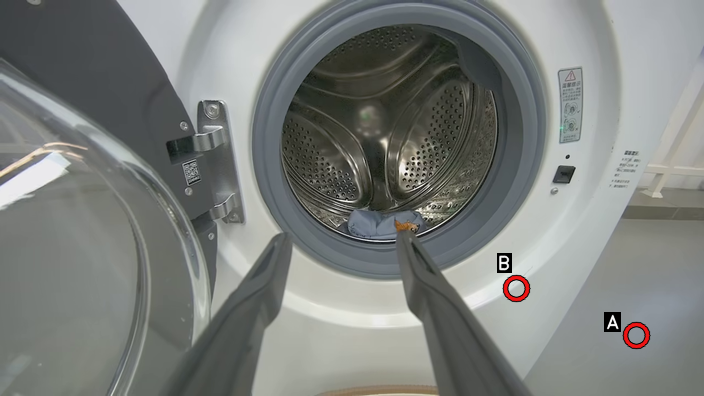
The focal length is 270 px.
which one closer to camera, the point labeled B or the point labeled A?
The point labeled B
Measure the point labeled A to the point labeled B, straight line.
~59.0 centimetres
